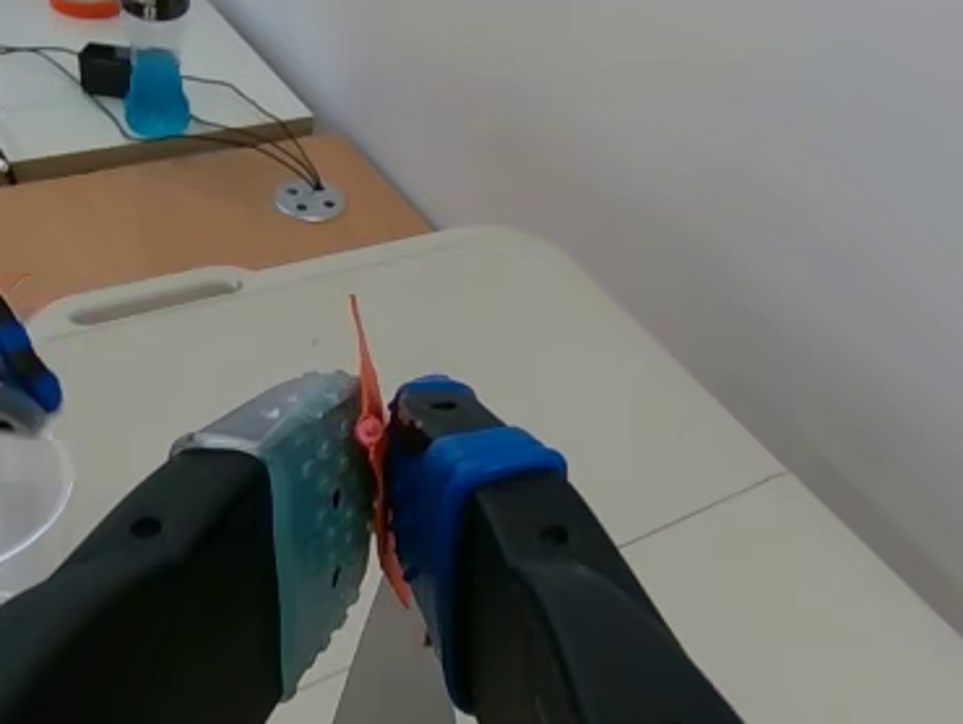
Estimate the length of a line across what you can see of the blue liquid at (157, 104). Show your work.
Physical size ~ 8.9 cm
Endpoints: (157, 50), (157, 136)
Apparent size = 136 - 50 = 86 px
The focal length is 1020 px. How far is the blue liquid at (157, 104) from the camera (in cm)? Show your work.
Distance = focal length * physical size / apparent size = 1020 * 8.9 / 86 = 105.6 cm
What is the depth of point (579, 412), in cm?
59.3
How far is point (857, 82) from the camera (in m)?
0.63
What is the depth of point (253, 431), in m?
0.11
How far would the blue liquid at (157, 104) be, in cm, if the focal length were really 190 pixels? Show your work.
Distance = focal length * physical size / apparent size = 190 * 8.9 / 86 = 19.7 cm
